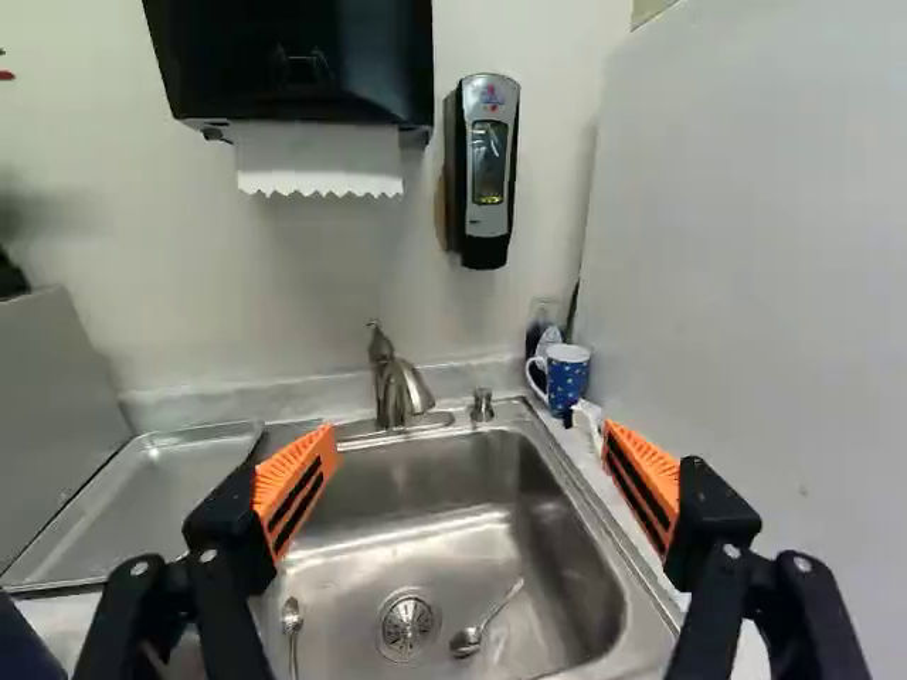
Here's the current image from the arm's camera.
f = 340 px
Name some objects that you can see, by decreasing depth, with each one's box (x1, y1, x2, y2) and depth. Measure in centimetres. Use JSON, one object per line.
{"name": "stainless steel sink", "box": [254, 400, 677, 680], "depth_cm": 69.2}
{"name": "blue mug", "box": [526, 344, 591, 416], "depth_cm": 66.8}
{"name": "metal sink strainer", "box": [378, 594, 441, 663], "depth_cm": 56.8}
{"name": "metal spoon", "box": [281, 596, 303, 680], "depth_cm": 55.8}
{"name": "metal spoon", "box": [449, 577, 524, 659], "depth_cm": 53.5}
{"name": "metal tray", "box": [0, 421, 264, 592], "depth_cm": 52.8}
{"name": "soap dispenser", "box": [445, 74, 520, 269], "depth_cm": 52.1}
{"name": "metal faucet", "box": [368, 319, 435, 429], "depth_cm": 47.1}
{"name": "black paper towel dispenser", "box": [143, 0, 434, 139], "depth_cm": 34.5}

